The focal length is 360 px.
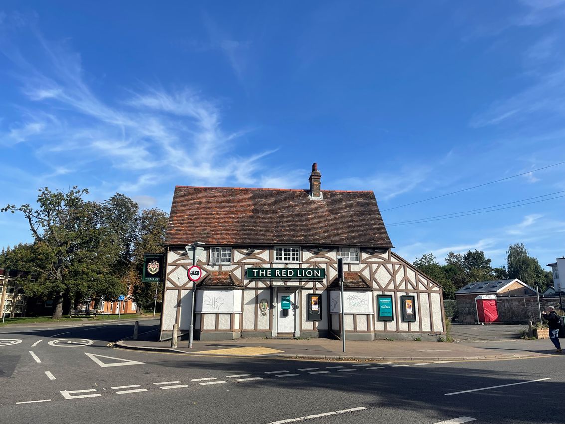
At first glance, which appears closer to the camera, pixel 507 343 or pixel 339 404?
pixel 339 404

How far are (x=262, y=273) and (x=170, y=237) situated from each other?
18.6 feet

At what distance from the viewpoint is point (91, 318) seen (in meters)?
43.2

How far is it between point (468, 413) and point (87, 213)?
151 feet

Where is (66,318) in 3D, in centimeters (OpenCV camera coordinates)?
(-2503, 1226, 4162)

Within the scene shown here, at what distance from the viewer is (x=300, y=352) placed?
13.6 metres

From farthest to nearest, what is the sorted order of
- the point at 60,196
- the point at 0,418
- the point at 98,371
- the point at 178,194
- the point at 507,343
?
the point at 60,196 > the point at 178,194 > the point at 507,343 > the point at 98,371 > the point at 0,418

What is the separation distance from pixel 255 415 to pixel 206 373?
4.14 m

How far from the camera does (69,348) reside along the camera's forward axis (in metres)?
15.3

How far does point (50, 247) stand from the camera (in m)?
38.8

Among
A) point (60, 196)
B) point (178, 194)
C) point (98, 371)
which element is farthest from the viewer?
point (60, 196)

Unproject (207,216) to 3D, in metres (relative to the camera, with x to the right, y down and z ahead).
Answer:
(-4.57, 0.29, 21.83)

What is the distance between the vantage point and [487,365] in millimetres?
11906

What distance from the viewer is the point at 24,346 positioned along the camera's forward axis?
16.2 metres

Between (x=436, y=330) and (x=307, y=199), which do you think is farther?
(x=307, y=199)

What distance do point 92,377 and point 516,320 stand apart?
40.0 metres

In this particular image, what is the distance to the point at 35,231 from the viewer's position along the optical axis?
130 ft

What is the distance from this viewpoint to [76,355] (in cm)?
1324

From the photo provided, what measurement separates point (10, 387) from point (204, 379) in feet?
13.9

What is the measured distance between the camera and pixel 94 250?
141 feet

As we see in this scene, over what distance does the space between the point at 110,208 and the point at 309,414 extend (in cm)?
5419

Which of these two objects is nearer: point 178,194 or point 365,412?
point 365,412

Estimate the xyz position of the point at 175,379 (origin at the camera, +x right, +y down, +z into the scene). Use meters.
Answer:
(-2.62, 4.12, 8.83)
